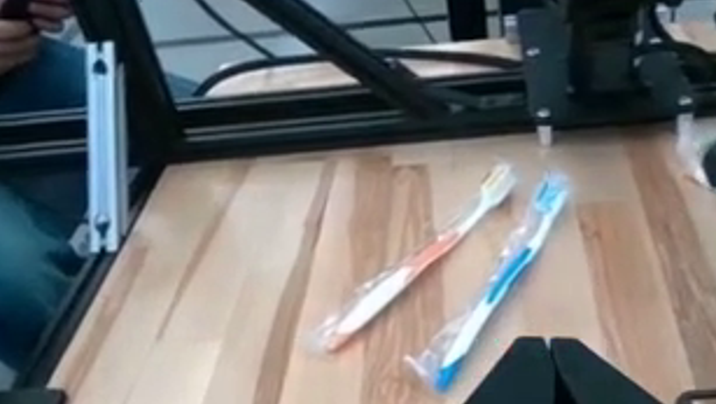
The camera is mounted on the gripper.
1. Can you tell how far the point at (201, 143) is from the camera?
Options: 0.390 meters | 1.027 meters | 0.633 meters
0.633 meters
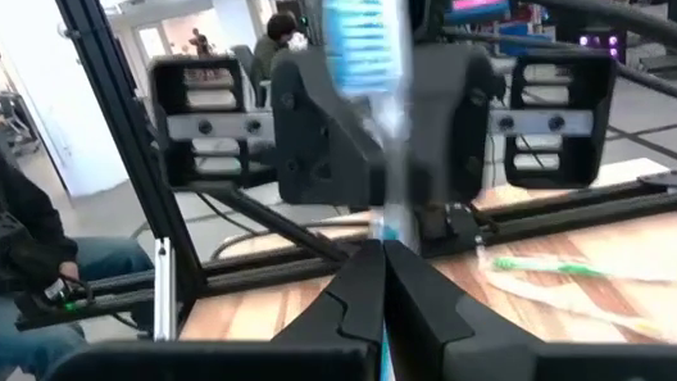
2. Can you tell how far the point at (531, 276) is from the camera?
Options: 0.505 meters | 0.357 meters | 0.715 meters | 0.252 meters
0.505 meters
